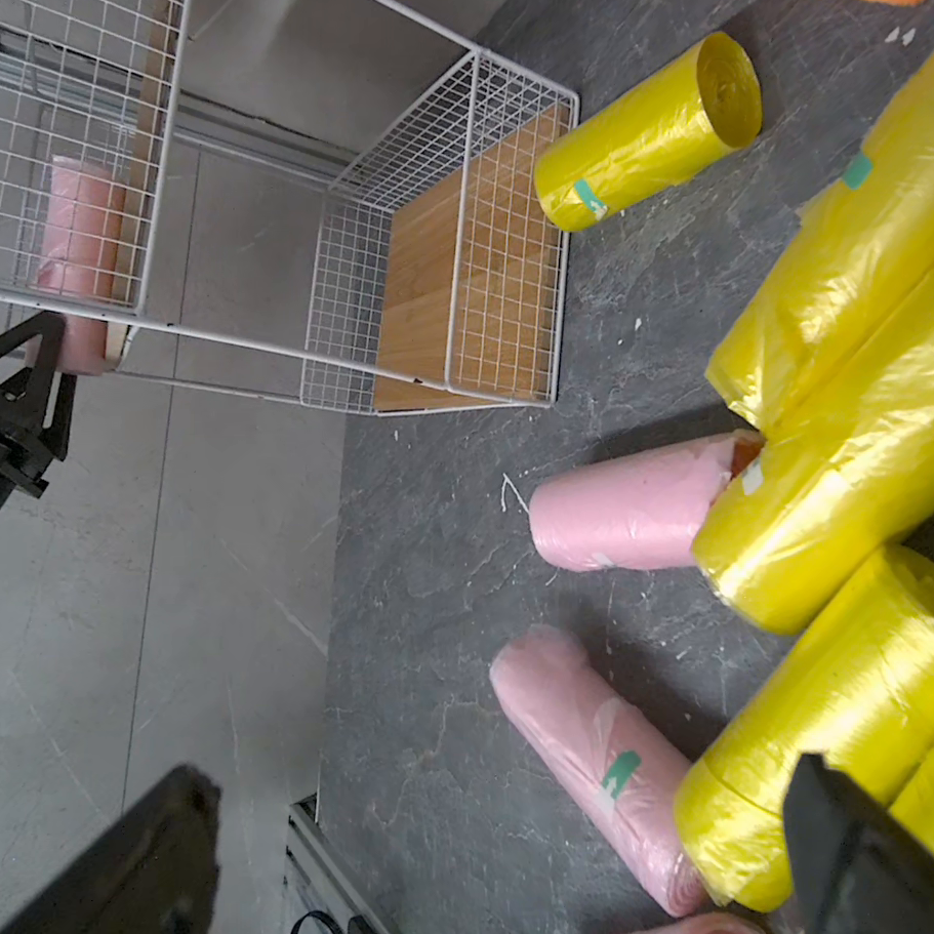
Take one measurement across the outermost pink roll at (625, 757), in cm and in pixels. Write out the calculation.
True span: about 4.9 cm
Endpoints: (574, 800), (657, 732)
Span in pixels = sqrt((657 - 574)^2 + (800 - 732)^2) = 107 px
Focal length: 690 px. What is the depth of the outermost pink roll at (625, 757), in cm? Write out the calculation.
Depth = focal length * true span / span in pixels = 690 * 4.9 / 107 = 31.6 cm
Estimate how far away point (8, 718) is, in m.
0.655
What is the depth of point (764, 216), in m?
0.329
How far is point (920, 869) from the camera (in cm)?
7.1
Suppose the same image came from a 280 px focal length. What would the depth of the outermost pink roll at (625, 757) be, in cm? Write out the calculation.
Depth = focal length * true span / span in pixels = 280 * 4.9 / 107 = 12.8 cm
